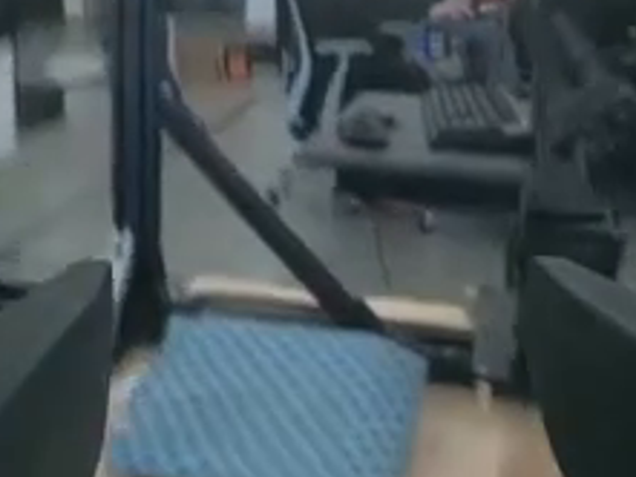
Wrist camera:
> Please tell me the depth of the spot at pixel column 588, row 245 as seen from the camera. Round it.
About 30 inches from the camera.
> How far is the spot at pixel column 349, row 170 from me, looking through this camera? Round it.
It's roughly 53 inches from the lens.
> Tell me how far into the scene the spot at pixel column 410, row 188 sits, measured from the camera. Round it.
It's 53 inches away.
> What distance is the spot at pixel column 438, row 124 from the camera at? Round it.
Roughly 58 inches.
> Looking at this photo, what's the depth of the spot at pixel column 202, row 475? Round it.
Estimated at 25 inches.
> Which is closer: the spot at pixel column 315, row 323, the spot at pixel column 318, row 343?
the spot at pixel column 318, row 343
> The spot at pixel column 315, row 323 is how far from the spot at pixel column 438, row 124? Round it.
Roughly 26 inches in a straight line.
